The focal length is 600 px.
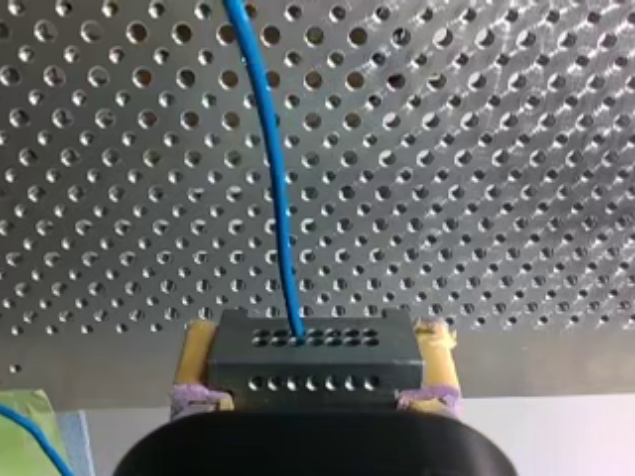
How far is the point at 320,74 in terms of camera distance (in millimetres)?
288

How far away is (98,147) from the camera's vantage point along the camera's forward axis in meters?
0.294

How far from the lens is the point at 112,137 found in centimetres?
29.2

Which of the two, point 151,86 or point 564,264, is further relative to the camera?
point 564,264

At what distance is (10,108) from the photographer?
0.281 metres

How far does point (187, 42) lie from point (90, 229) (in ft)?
0.369

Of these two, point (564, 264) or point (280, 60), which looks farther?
point (564, 264)

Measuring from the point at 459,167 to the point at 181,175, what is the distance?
0.477 feet

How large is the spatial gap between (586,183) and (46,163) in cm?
28.3

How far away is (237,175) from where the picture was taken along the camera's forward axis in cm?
30.9

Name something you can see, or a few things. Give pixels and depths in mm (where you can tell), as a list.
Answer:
- dark connector (304, 359): 99 mm
- blue cable (270, 149)

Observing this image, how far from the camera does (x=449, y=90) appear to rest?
29.5cm

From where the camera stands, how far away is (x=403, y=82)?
292mm

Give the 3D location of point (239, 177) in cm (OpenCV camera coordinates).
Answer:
(-4.1, -3.1, 30.9)

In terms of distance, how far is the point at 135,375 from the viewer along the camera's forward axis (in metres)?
0.371

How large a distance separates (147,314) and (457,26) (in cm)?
22.6

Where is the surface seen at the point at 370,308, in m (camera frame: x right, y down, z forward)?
(0.032, 0.043, 0.364)
